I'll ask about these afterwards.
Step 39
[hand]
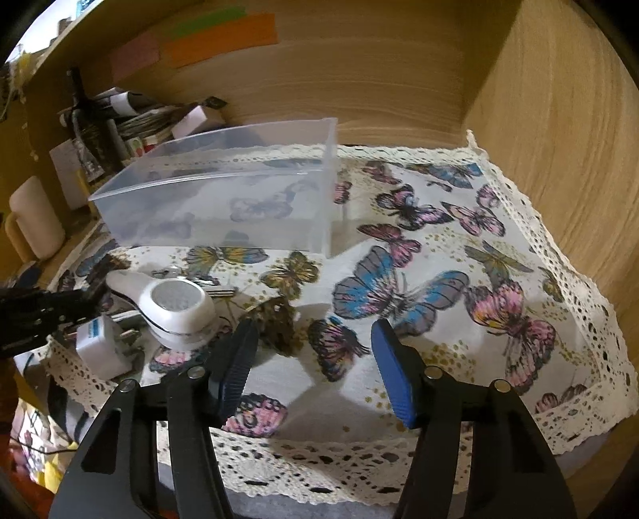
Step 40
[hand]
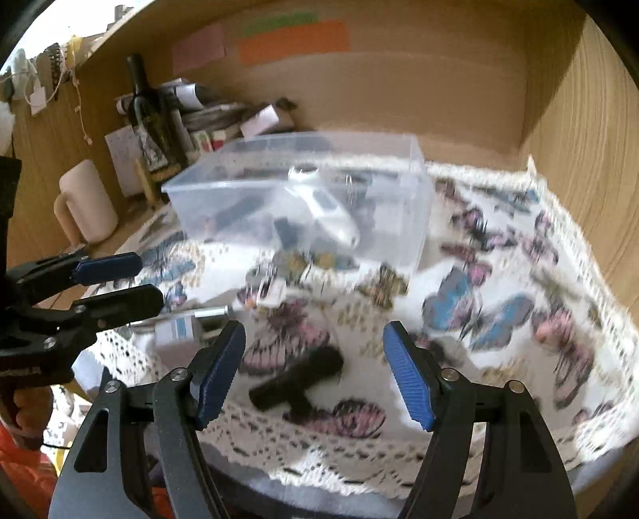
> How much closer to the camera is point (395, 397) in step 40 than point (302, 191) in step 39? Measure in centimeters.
3
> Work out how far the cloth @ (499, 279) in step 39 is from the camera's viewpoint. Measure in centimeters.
14
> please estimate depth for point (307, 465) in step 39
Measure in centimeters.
9
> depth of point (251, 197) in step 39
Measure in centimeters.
17
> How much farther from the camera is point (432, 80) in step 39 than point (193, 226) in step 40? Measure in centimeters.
4
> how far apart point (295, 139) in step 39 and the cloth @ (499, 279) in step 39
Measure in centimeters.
27
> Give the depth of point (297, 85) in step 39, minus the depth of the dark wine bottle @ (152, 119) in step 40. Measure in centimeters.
6
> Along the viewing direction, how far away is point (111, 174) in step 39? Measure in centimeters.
29
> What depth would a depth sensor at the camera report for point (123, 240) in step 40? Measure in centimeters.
32
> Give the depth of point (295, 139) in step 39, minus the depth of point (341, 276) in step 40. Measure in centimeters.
8
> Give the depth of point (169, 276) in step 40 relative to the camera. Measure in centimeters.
23
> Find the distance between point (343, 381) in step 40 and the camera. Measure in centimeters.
14
